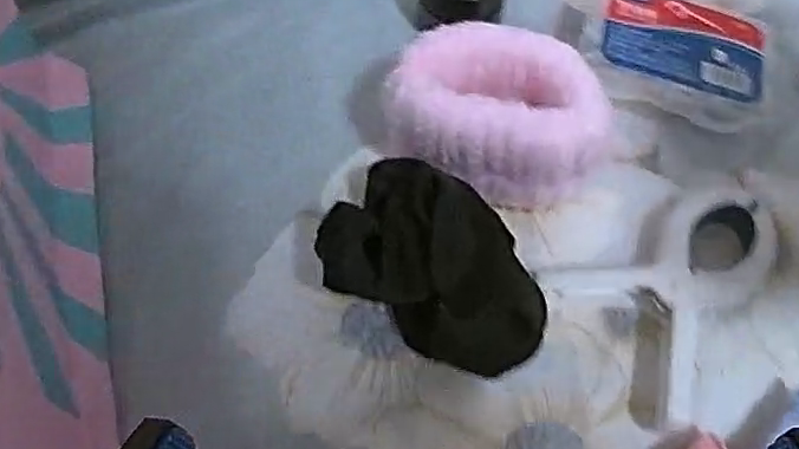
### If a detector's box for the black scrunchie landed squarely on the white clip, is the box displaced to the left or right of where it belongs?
Right.

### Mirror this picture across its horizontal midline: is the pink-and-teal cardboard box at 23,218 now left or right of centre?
Left.

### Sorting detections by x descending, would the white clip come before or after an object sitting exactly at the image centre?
Before.

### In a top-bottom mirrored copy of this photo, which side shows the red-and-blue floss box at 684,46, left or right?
Right.

